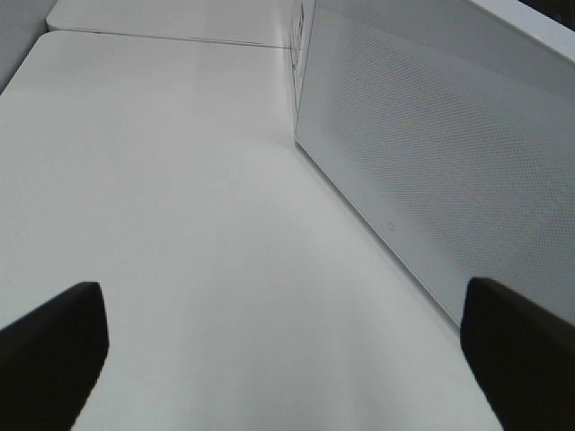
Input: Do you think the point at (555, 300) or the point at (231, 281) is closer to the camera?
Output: the point at (555, 300)
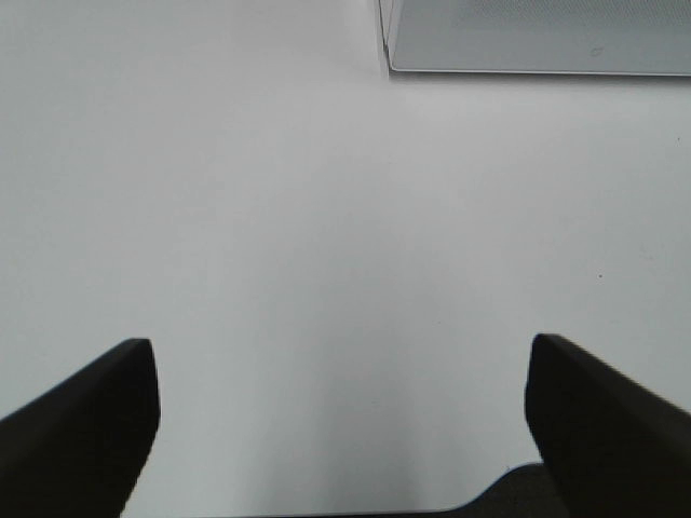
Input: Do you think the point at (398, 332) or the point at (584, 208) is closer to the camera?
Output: the point at (398, 332)
